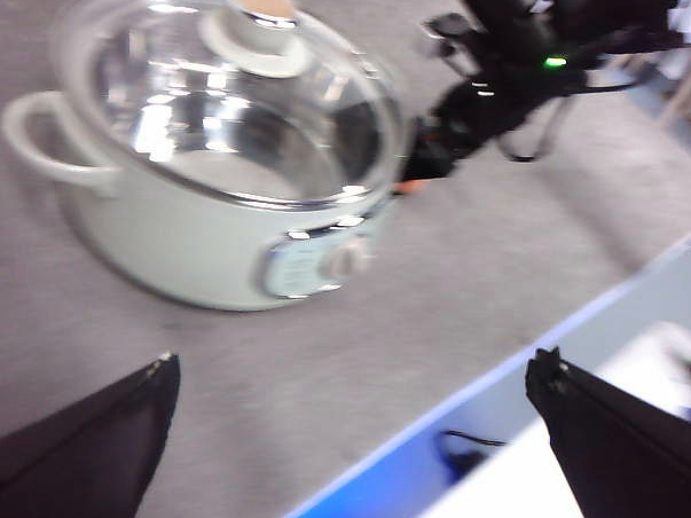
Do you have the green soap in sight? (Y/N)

N

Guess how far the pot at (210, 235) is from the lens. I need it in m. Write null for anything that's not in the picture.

Depth: 0.317 m.

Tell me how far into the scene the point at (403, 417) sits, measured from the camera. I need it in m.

0.404 m or so.

